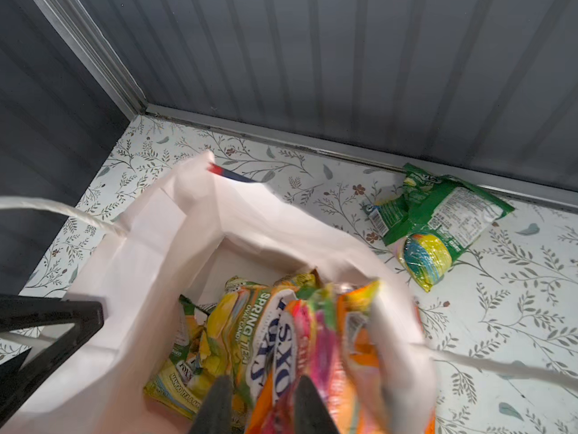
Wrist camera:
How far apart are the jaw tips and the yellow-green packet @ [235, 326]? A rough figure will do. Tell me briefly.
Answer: 9 inches from the fingertips.
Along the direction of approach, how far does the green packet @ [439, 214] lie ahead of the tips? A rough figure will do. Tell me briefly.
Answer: 11 inches ahead.
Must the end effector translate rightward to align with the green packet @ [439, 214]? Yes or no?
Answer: yes
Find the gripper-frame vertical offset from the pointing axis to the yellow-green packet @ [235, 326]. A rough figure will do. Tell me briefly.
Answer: It's 5 inches down in the gripper's frame.
